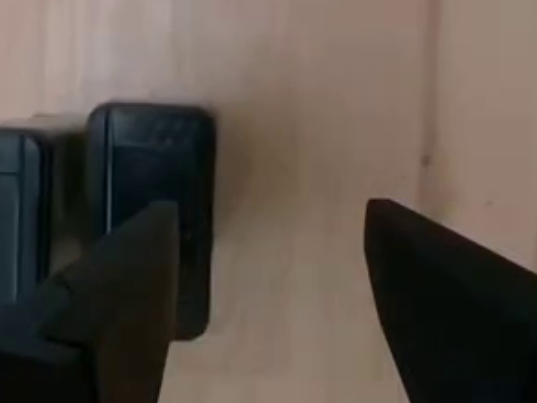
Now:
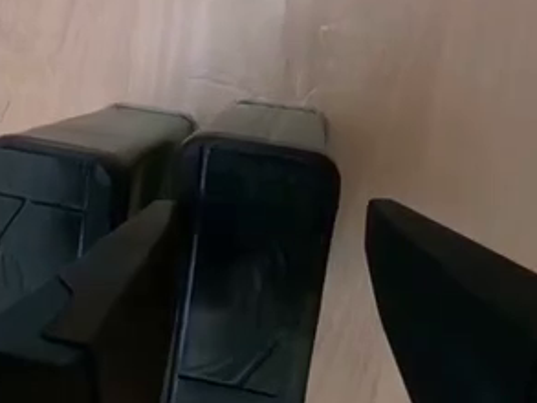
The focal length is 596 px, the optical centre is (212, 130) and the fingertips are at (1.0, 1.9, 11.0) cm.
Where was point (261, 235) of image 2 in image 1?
[159, 175]
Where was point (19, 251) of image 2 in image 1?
out of view
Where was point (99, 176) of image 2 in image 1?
[29, 146]
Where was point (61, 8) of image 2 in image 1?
out of view
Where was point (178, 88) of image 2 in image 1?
[87, 95]
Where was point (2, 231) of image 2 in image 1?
out of view
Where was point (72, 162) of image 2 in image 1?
[5, 136]
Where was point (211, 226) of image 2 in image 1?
[118, 170]
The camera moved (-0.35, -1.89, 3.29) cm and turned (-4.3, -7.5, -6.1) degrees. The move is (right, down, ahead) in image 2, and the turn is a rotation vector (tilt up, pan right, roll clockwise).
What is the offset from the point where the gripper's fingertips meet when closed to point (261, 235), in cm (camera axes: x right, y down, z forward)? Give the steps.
Same point in image 1: (159, 175)
Lens distortion: small
Corrected for the turn = (159, 175) rotated by (4.3, 7.5, 6.1) degrees = (235, 128)
Disparity in y = 128 - 235 = -107 px
Pixels from centre = 128 - 130 = -2 px
Depth = (focal length * move down - pixels from centre * move ahead) / disparity = (596 * (-1.89) - (-2) * 3.29) / (-107) = (-1126.44 - (-6.58)) / (-107) = -1119.86 / (-107) = 10.5 cm
Right of the camera = (x - centre x) * depth / focal length = (261 - 212) * 10.5 / 596 = 0.9 cm
Down from the camera = (y - centre y) * depth / focal length = (235 - 130) * 10.5 / 596 = 1.8 cm
Offset = (right, down, depth) - fingertips = (0.9, 1.8, 10.5) - (1.0, 1.9, 11.0) = (-0.1, -0.1, -0.5) cm
Would closing now pinch that exact spot? yes
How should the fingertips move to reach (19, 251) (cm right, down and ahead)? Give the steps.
Same point in image 1: out of view, so can't triangulate
Depth ≈ 11.2 cm
Right of the camera = (x - centre x) * depth / focal length = (19 - 212) * 11.2 / 596 = -3.6 cm
Down from the camera = (y - centre y) * depth / focal length = (251 - 130) * 11.2 / 596 = 2.3 cm
Offset = (right, down, depth) - fingertips = (-3.6, 2.3, 11.2) - (1.0, 1.9, 11.0) = (-4.6, 0.4, 0.2) cm
Would closing now pinch that exact spot? maybe
